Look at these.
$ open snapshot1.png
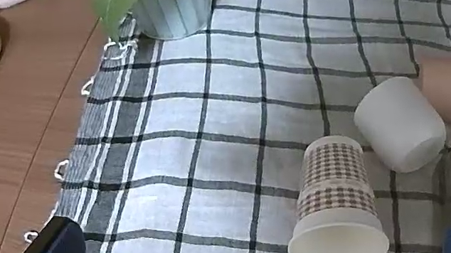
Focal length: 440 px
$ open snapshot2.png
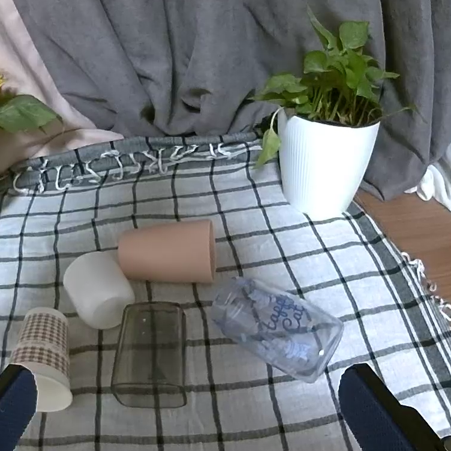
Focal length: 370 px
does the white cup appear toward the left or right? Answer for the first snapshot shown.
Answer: Right.
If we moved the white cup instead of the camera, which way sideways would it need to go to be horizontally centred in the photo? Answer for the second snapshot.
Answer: Right.
